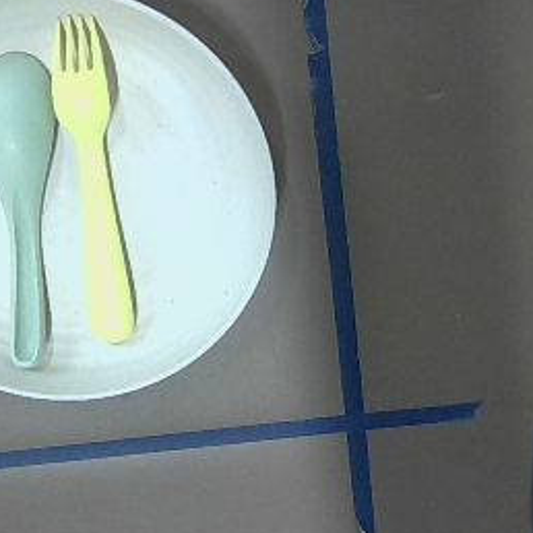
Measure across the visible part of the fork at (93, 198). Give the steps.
True span ≈ 15.7 cm
Opposite edges: (77, 14), (106, 341)
Span in pixels = √((106 - 77)² + (341 - 14)²) = 328 px
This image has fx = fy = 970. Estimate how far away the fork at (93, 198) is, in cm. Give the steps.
Depth = focal length × true span / span in pixels = 970 × 15.7 / 328 = 46.4 cm
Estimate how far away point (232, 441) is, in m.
0.503
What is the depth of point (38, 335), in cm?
47.3
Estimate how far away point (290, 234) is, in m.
0.467
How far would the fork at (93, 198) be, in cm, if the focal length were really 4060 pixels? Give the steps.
Depth = focal length × true span / span in pixels = 4060 × 15.7 / 328 = 194.3 cm
